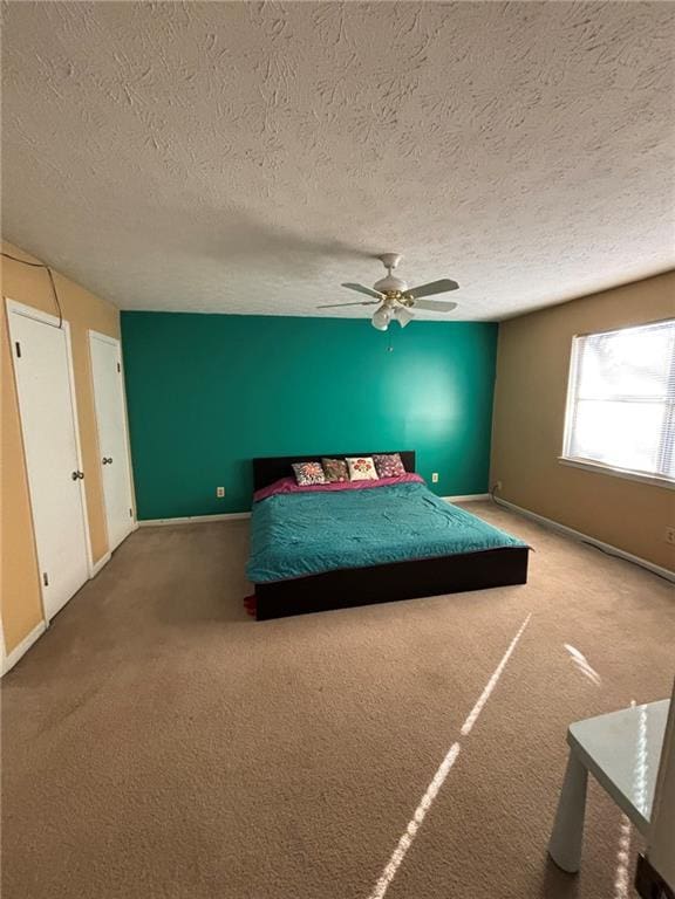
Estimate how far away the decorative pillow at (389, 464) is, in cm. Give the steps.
Edge pixels: (374, 466), (404, 466)
Physical size ≈ 36.2 cm
Apparent size = 404 - 374 = 30 px
Focal length ≈ 380 px
Distance from the camera = focal length · physical size / apparent size = 380 · 36.2 / 30 = 458.5 cm
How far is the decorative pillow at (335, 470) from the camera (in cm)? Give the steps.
Edge pixels: (323, 469), (348, 469)
Physical size ≈ 28.9 cm
Apparent size = 348 - 323 = 25 px
Distance from the camera = focal length · physical size / apparent size = 380 · 28.9 / 25 = 439.3 cm
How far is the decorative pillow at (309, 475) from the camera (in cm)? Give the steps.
Edge pixels: (293, 474), (324, 474)
Physical size ≈ 35.4 cm
Apparent size = 324 - 293 = 31 px
Distance from the camera = focal length · physical size / apparent size = 380 · 35.4 / 31 = 433.9 cm
